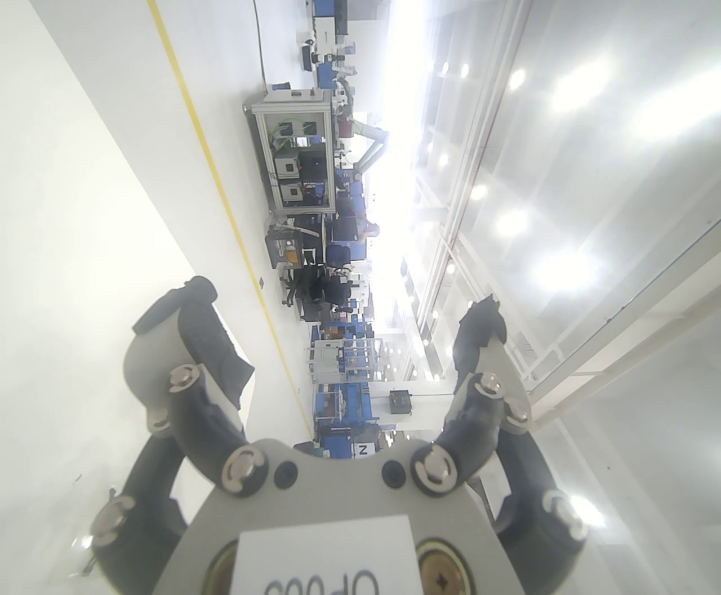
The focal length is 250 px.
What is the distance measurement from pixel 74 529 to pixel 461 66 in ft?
23.191

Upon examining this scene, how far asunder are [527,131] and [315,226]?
11.655 ft

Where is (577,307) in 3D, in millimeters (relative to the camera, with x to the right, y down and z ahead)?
(2908, 158, 3170)

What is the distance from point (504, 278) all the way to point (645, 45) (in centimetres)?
299.8

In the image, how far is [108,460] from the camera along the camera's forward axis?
334mm

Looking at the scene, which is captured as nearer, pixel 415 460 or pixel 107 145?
pixel 415 460

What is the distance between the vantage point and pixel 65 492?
0.929 ft

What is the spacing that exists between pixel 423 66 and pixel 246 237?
20.018ft

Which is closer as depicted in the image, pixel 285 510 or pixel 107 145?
pixel 285 510

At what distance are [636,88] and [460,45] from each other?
151.36 inches

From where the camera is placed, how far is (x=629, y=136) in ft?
8.016

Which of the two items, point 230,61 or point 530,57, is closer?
point 230,61

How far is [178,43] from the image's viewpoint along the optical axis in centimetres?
144.5

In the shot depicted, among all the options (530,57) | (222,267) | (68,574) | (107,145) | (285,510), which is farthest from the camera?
(530,57)

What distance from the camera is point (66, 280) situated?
305mm

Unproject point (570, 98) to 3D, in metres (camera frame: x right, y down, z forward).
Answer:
(2.709, -2.374, 3.034)

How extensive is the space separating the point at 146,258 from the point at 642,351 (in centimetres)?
382.5

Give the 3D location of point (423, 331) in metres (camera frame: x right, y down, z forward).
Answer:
(2.133, 0.984, 6.932)

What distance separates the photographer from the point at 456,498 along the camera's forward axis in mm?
61

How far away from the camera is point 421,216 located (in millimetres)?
6130

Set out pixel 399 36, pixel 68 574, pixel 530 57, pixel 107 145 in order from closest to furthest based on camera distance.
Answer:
pixel 68 574 < pixel 107 145 < pixel 530 57 < pixel 399 36

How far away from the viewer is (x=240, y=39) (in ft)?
7.346

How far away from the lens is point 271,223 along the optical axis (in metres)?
3.167
